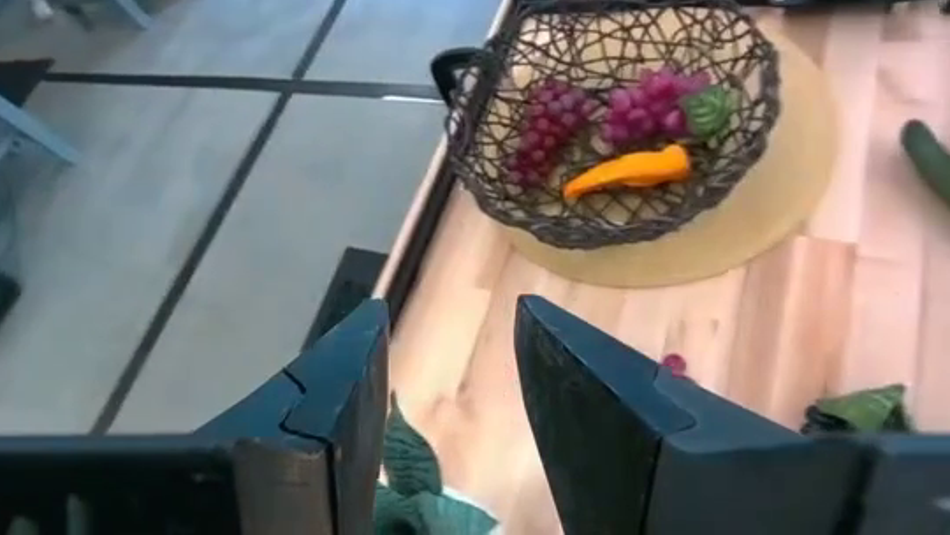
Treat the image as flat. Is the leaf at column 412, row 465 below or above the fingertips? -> In the image, the leaf at column 412, row 465 is below the fingertips.
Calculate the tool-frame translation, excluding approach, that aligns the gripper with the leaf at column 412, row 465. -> It's 0.1 cm right and 24.1 cm down in the gripper's frame.
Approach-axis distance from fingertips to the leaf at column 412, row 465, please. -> Something like 22.1 cm.
